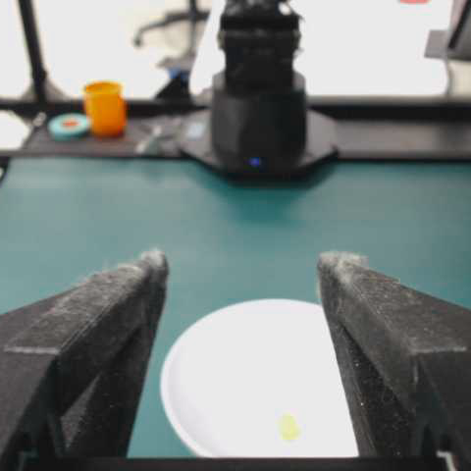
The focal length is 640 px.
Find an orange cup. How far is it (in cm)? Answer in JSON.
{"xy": [105, 105], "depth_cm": 88.7}
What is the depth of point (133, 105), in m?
0.956
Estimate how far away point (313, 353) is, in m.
0.483
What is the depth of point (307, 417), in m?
0.455
